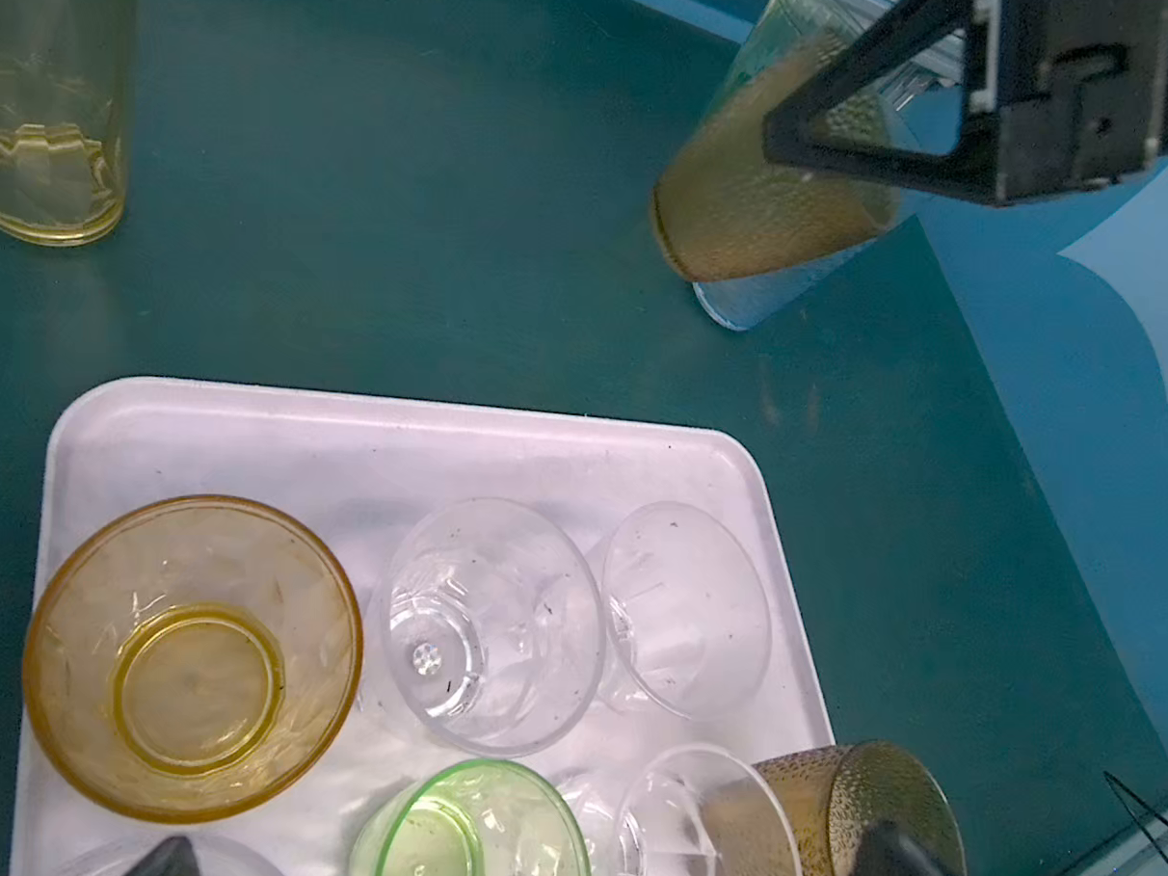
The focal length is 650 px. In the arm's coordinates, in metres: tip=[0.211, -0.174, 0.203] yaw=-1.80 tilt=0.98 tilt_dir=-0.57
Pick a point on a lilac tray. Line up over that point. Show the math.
Lilac tray: pixel (413, 449)
Spot straight below the gripper: (299, 832)
Gap right in the image ≈ 0.032 m
Gap up in the image ≈ 0.154 m
Image right, in the arm's axes = (cos(yaw), sin(yaw)) = (cos(-1.80), sin(-1.80)) = (-0.227, -0.974)
Image up, in the arm's axes = (-sin(yaw), cos(yaw)) = (0.974, -0.227)
Move = gap right × image right + gap up × image up = 0.032 × (-0.227, -0.974) + 0.154 × (0.974, -0.227) = (0.143, -0.066) m
Target = tip + move = (0.211, -0.174) + (0.143, -0.066) = (0.354, -0.240) m
Length of the move = √(0.143² + (-0.066)²) = 0.157 m
Lined up already (within 0.02 m)? 0.157 ≥ 0.02, so no
